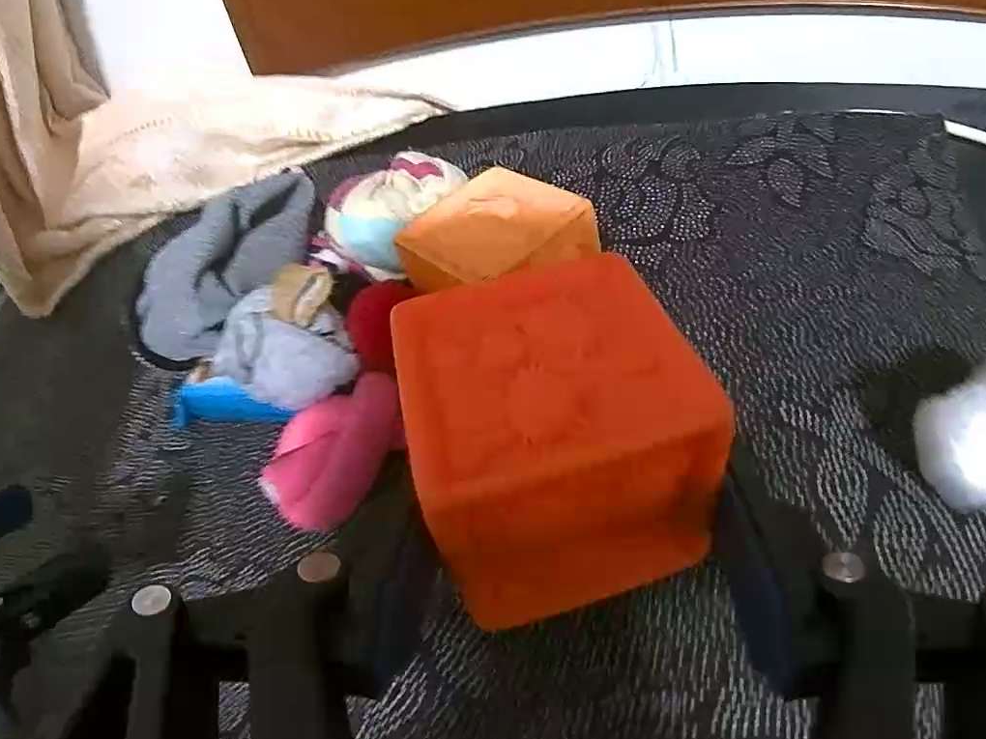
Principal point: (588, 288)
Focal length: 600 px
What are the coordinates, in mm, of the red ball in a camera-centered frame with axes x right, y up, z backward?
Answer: -71, -6, -202
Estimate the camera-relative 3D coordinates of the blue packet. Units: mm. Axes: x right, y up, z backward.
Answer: -149, -44, -216
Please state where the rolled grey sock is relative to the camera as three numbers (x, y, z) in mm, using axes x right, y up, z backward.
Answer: -96, -17, -175
